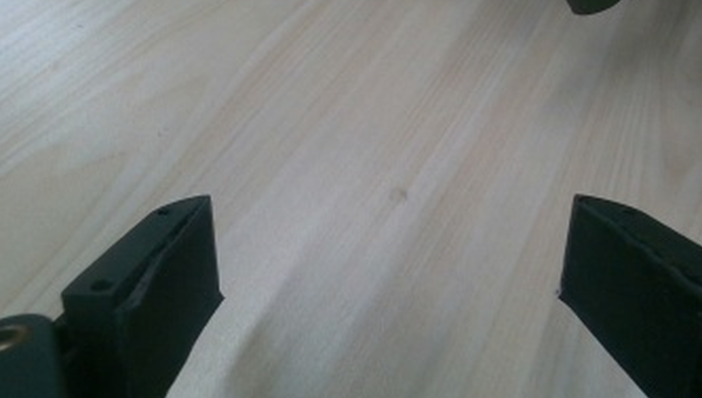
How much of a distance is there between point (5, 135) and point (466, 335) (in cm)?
16.7

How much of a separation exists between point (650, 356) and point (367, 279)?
0.254ft

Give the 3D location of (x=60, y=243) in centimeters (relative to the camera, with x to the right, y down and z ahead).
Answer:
(-8.9, 1.4, 13.8)

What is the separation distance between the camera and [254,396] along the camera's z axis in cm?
12.1

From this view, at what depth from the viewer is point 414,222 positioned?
149 mm

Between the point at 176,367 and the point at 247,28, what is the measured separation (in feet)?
0.489

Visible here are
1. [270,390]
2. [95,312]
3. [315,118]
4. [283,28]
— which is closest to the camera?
[95,312]

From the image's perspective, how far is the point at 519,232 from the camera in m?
0.149

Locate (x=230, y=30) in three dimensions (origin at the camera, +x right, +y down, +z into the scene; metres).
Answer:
(-0.050, -0.070, 0.188)

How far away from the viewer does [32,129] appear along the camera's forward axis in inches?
6.21

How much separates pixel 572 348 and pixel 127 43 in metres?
0.192

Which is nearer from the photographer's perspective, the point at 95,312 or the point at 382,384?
the point at 95,312

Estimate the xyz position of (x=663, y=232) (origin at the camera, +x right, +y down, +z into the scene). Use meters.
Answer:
(0.054, 0.006, 0.079)

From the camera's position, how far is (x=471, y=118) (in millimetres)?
172

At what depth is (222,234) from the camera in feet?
0.469

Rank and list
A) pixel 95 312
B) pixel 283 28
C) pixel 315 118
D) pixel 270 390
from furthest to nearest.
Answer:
pixel 283 28 → pixel 315 118 → pixel 270 390 → pixel 95 312

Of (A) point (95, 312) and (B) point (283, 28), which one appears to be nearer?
(A) point (95, 312)

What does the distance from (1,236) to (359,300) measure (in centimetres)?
11.1

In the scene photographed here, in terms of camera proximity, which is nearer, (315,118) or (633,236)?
(633,236)

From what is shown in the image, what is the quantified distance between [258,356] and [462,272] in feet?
0.214

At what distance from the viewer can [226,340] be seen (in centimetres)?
12.8

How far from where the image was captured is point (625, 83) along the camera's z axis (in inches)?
7.32

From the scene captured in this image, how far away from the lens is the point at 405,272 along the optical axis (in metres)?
0.140
